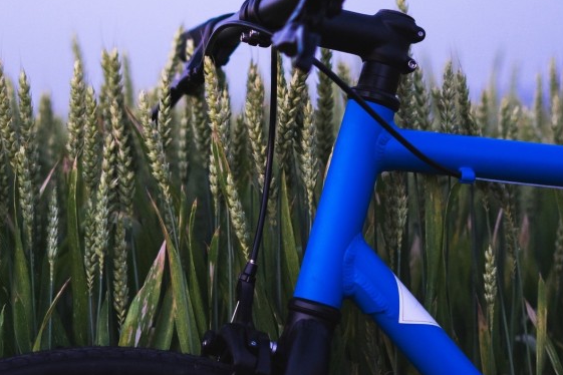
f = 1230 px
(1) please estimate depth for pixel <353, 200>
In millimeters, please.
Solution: 1014 mm
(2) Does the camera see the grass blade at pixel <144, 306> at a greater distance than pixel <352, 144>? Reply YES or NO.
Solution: YES
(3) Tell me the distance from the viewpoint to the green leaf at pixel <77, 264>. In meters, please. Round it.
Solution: 1.21 m
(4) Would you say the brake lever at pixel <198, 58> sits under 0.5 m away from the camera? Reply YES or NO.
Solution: NO
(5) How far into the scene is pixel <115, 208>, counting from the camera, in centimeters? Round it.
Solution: 120 cm
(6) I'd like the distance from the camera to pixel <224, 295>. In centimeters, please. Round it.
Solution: 123 cm
